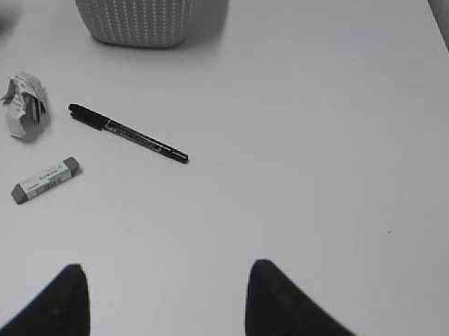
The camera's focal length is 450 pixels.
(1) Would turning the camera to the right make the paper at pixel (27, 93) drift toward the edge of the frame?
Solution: Yes.
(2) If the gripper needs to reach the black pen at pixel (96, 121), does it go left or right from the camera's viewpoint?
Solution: Left.
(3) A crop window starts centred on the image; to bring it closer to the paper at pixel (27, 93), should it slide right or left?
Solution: Left.
